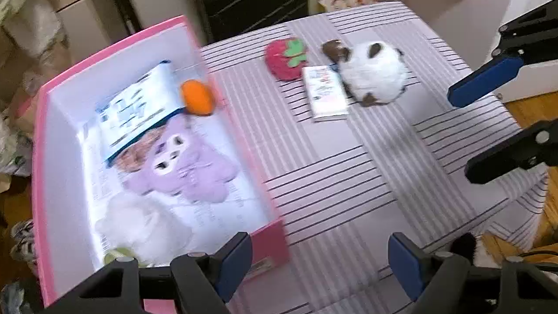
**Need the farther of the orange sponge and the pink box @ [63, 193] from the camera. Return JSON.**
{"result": "orange sponge"}

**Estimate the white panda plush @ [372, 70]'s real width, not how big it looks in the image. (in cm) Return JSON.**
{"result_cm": 8.3}

